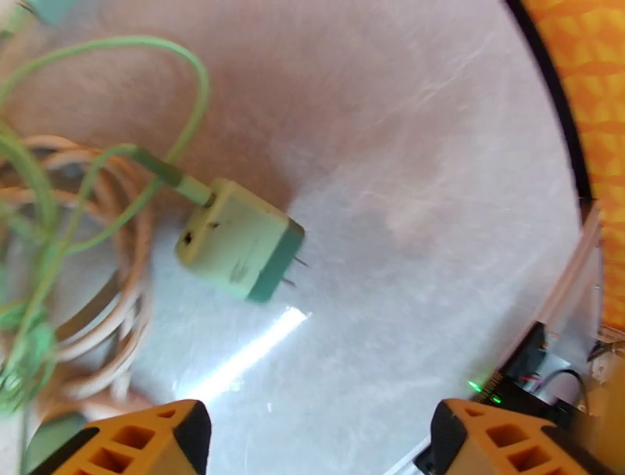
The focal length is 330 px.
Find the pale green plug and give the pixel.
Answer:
[238, 250]

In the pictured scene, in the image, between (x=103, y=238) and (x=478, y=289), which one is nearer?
(x=103, y=238)

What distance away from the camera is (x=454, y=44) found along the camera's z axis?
0.18 meters

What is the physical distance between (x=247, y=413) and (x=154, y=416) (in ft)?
0.41

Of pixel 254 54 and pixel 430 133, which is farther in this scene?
pixel 430 133

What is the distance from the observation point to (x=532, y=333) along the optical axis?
0.28 m

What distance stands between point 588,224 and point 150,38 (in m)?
0.49

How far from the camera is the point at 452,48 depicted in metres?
0.18

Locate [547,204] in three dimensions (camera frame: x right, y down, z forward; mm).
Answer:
(230, -46, 256)

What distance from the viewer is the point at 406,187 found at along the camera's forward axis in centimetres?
19.2

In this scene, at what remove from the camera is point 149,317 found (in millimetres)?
150

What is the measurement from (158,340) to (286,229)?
9.3 centimetres

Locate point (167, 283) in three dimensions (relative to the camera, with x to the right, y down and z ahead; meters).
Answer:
(-0.073, 0.016, 0.154)

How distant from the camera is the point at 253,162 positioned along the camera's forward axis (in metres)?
0.15

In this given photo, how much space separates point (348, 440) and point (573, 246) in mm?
329

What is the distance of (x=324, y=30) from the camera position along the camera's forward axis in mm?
151

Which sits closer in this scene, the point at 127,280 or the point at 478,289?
the point at 127,280

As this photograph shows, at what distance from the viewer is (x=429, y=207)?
7.94 inches
